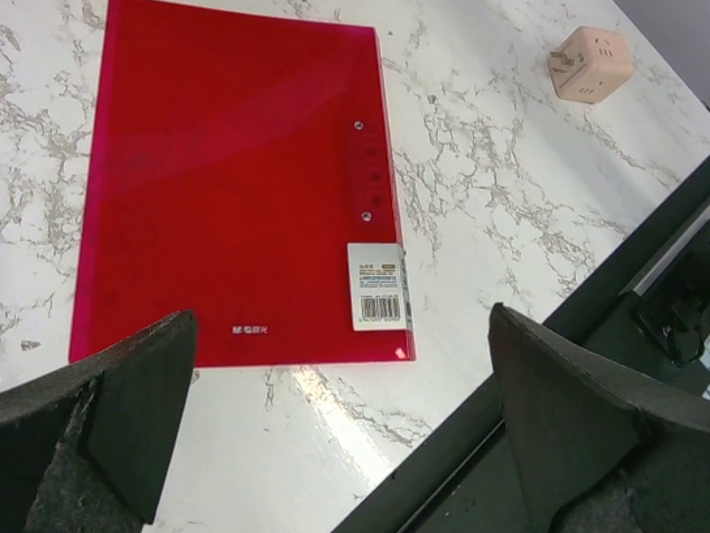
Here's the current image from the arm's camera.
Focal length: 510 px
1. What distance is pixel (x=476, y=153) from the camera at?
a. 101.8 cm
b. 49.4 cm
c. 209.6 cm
b
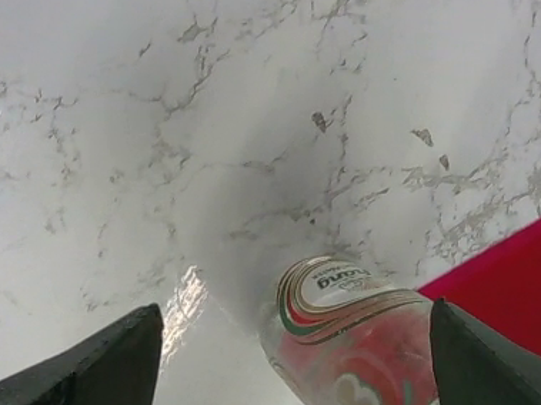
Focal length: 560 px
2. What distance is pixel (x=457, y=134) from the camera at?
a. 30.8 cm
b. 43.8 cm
a
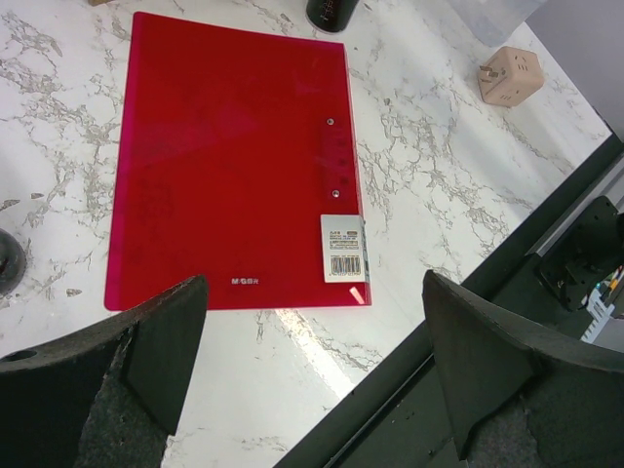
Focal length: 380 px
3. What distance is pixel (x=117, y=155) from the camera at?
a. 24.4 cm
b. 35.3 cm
b
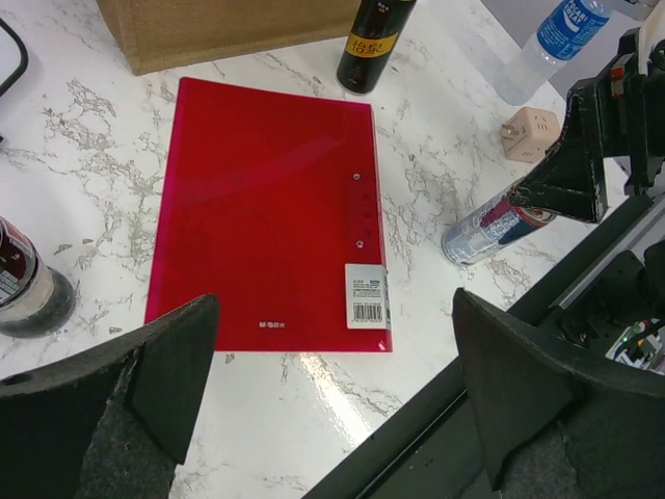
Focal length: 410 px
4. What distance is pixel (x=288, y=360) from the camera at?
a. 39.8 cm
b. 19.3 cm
a
